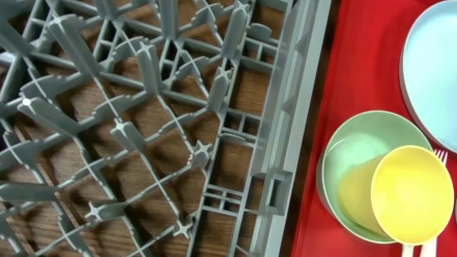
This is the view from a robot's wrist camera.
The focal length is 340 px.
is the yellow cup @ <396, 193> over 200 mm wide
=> no
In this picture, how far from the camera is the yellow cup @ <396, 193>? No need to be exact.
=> 32 cm
